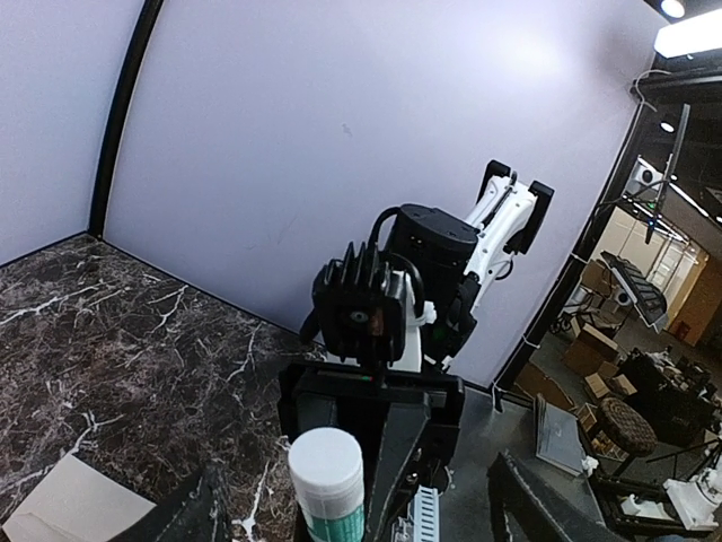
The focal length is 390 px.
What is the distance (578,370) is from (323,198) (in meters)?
3.477

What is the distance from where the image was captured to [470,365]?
80.3 centimetres

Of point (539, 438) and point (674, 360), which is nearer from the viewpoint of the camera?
point (539, 438)

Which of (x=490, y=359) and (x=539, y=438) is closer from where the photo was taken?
(x=539, y=438)

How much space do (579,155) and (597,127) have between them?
71 millimetres

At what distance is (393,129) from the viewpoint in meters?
0.665

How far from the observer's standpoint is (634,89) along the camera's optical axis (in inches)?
21.82

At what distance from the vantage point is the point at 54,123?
0.548 meters

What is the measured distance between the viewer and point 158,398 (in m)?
0.463

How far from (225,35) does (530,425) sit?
3.392 ft

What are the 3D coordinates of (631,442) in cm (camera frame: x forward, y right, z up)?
(107.9, 103.6, -62.7)

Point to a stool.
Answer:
[627, 424]

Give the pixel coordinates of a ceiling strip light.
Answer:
(690, 34)

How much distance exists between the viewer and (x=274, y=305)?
813mm

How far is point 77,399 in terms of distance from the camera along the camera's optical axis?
39.1cm

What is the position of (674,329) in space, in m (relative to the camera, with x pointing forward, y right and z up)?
(3.332, 3.695, -0.648)

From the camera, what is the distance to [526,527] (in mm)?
70

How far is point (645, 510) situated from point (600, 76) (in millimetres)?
882

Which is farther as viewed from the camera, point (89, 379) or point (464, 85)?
point (464, 85)
